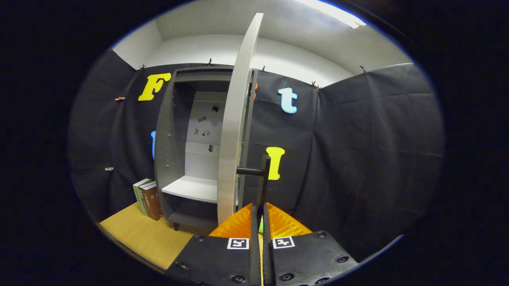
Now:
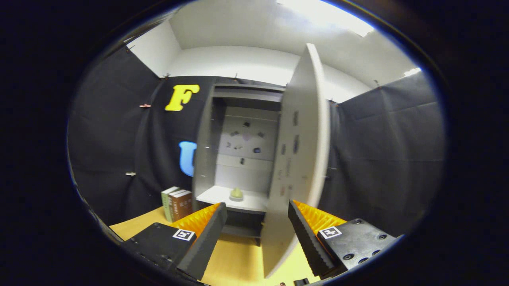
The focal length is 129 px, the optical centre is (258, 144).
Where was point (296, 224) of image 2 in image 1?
on the gripper
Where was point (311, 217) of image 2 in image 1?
on the gripper
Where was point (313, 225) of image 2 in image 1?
on the gripper
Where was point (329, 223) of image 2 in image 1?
on the gripper
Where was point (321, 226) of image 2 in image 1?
on the gripper
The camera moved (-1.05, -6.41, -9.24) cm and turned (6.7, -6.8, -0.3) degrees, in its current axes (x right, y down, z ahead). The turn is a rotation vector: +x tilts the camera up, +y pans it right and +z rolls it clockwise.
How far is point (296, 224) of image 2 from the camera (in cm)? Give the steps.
In image 1: it moves with the camera, so can't triangulate
Depth ≈ 9.1 cm
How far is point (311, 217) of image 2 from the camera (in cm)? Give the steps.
In image 1: it moves with the camera, so can't triangulate
Depth ≈ 8.7 cm
